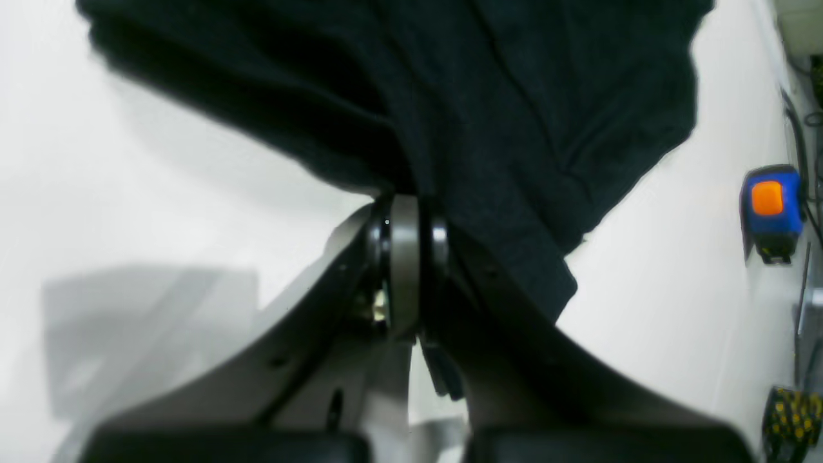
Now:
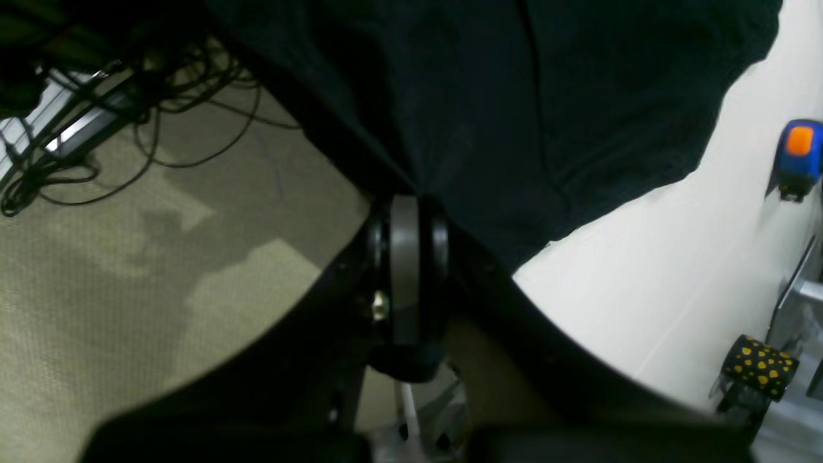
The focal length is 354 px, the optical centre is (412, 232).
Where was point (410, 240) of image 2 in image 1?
moved
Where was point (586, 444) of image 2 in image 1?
on the gripper
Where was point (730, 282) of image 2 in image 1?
[752, 352]
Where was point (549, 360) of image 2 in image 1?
on the gripper
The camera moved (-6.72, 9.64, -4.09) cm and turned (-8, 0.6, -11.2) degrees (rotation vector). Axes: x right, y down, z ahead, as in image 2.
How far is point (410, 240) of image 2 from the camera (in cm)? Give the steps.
Same point in image 1: it moved, so can't triangulate
Estimated depth ≈ 9.4 cm
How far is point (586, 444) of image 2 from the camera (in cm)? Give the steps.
Same point in image 1: it moves with the camera, so can't triangulate
Estimated depth ≈ 3.6 cm
